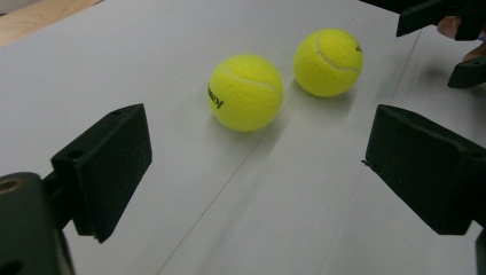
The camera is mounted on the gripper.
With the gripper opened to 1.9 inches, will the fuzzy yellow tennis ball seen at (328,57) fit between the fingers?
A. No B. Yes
A. No
